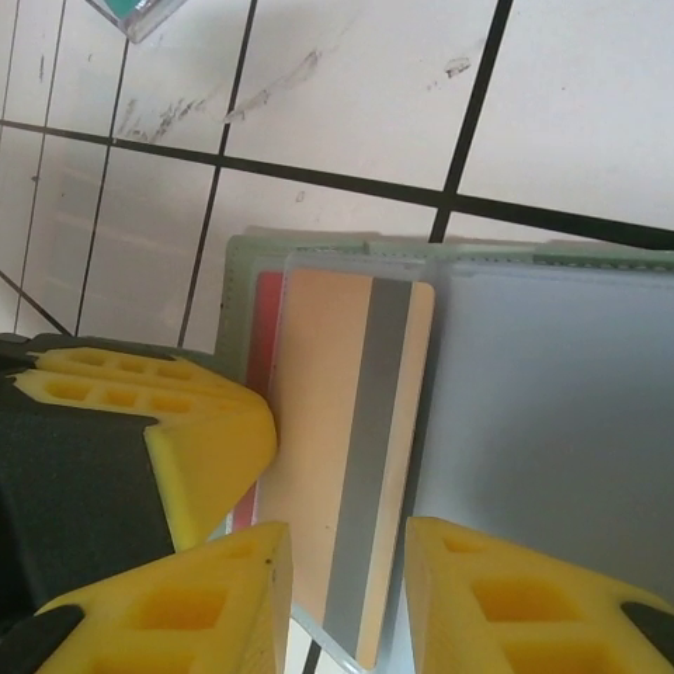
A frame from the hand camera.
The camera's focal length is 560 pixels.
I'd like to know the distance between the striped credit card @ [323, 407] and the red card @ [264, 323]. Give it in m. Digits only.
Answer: 0.035
